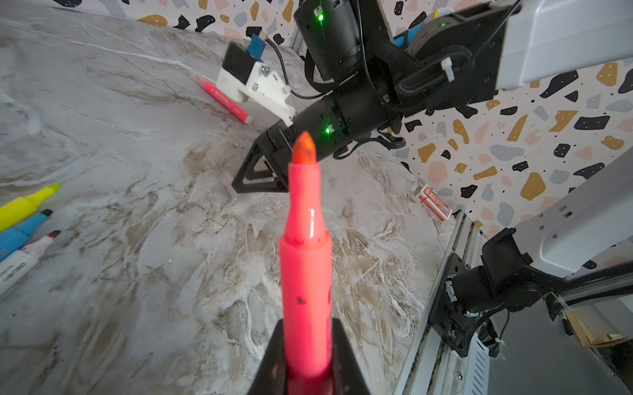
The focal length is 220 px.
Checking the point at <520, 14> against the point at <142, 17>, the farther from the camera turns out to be the point at <142, 17>.
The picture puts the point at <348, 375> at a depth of 2.4 in.
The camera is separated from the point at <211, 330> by 8.4 in.
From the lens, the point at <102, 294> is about 7.5 in away.
